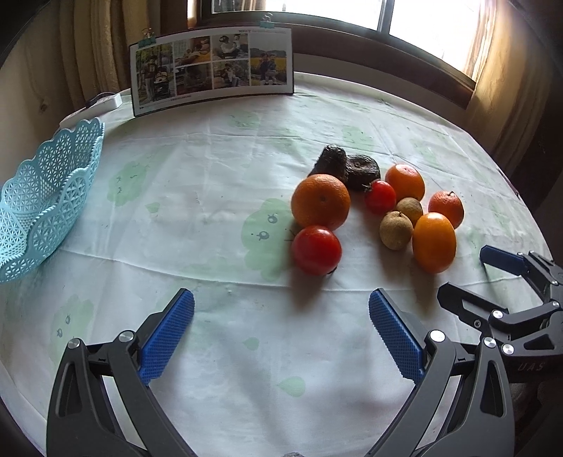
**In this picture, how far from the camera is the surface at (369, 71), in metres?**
Around 0.56 metres

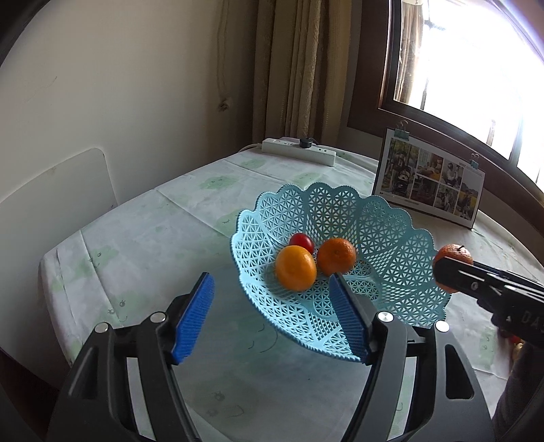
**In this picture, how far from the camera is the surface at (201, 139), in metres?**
Around 0.69 metres

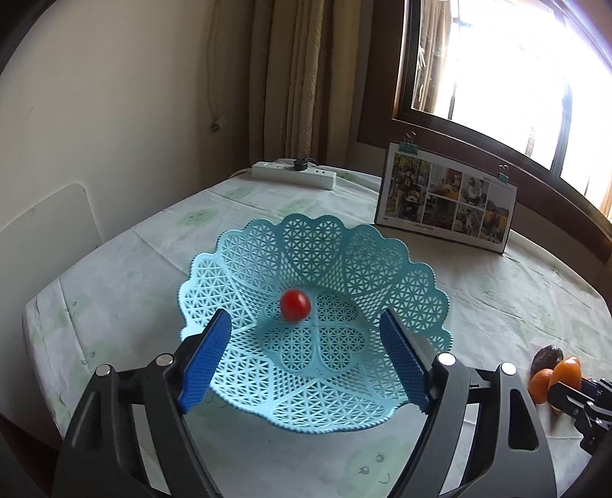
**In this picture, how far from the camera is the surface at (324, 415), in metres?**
Around 0.12 metres

